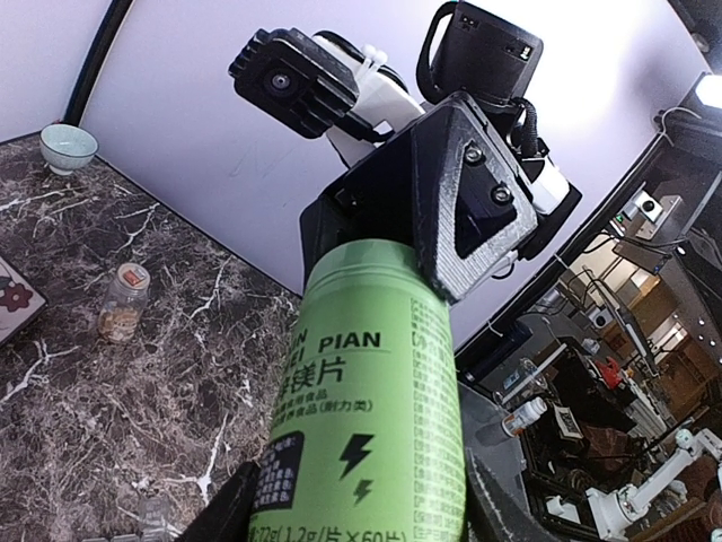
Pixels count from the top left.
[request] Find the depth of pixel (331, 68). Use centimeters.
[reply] It's roughly 15.2cm from the lens.
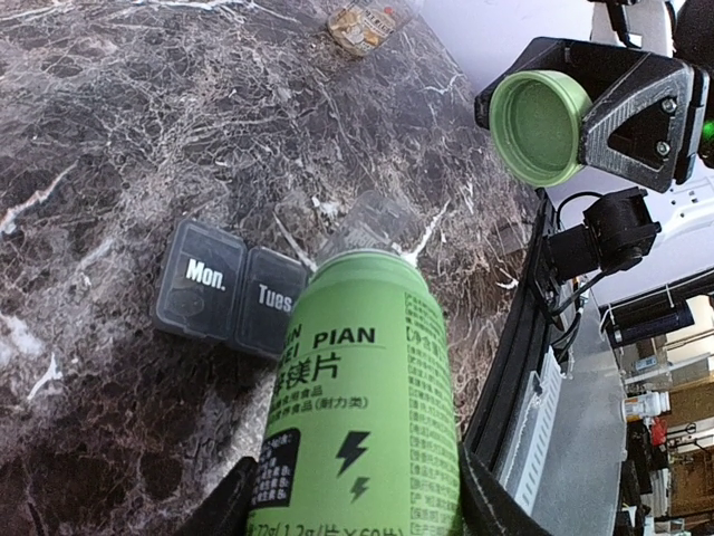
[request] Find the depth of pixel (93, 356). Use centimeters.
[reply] It's roughly 10.8cm from the lens.
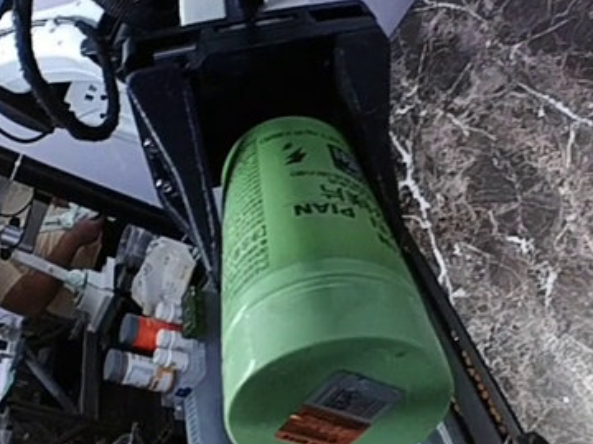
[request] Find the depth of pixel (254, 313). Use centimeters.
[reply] It's roughly 11.7cm from the lens.
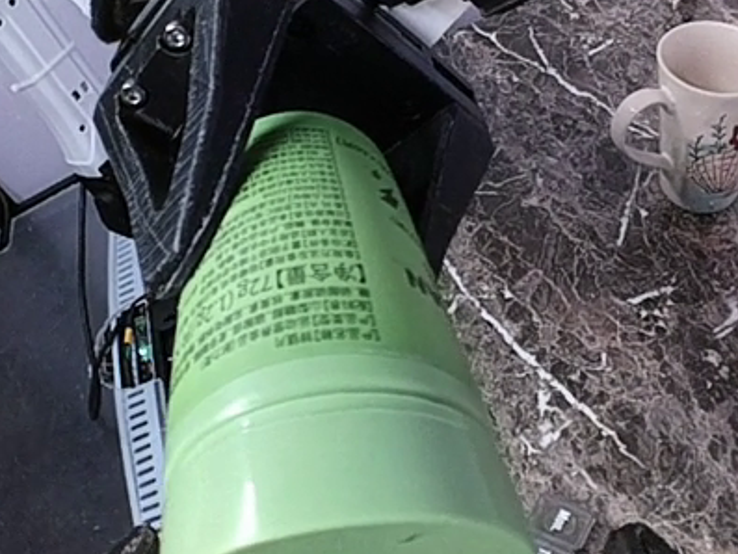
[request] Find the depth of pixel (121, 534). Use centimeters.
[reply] It's roughly 45.9cm from the lens.
